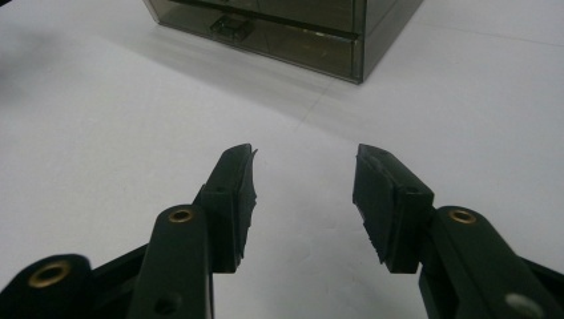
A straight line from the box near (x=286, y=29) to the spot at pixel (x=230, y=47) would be 0.073 meters long.
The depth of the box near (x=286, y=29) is 0.201 meters.
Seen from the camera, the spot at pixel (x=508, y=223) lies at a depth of 0.132 meters.
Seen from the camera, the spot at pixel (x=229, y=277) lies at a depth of 0.143 meters.
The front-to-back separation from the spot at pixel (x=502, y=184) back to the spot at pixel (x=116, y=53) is 0.143 meters.
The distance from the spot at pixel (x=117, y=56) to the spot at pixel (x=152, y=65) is 0.051 meters.
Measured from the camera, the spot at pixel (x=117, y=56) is 0.282 meters away.
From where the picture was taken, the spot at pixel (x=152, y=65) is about 0.262 meters away.
